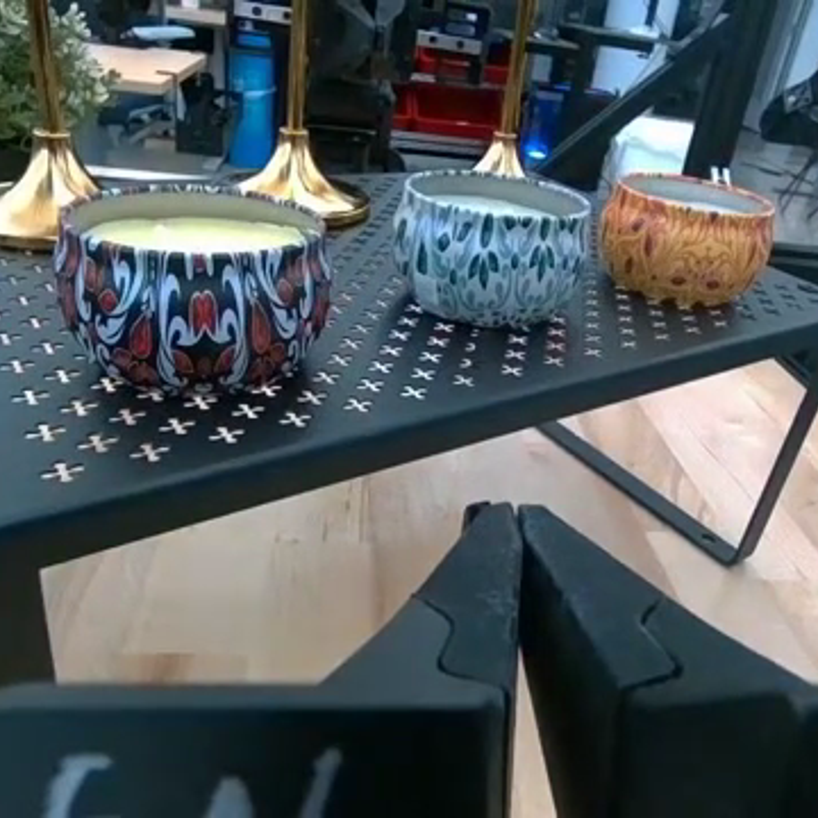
Relative to where the jaws point in the wrist view, the orange-gold cup is 31 mm up.
Out of the brass holder seen at (5, 214) and the black stand seen at (587, 451), the TCP is closer to the brass holder.
The approach depth from the fingertips to the orange-gold cup is about 157 mm.
For the fingers to line up with the orange-gold cup, the hand should shift 68 mm right.
